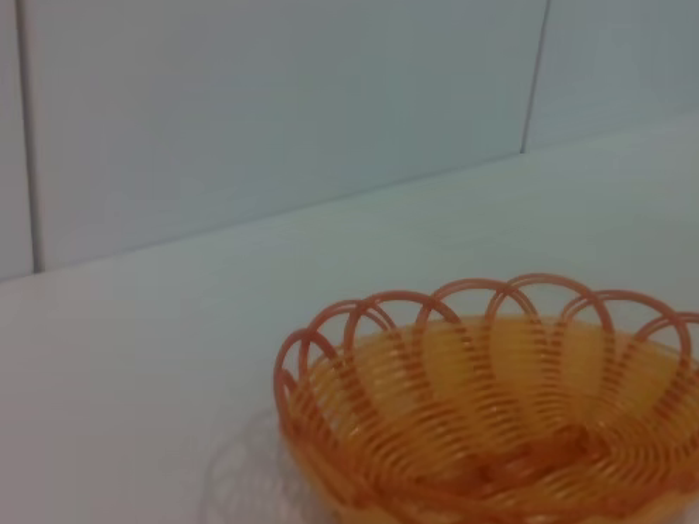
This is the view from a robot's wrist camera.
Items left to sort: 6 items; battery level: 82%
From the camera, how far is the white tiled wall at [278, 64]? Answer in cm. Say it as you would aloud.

Forty-seven centimetres

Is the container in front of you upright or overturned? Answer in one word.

Upright

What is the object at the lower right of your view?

It is a woven yellow-orange basket with a looped reddish-brown rim.

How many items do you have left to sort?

I have 6 items left to sort.

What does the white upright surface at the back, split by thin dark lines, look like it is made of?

Smooth white panels or tiles

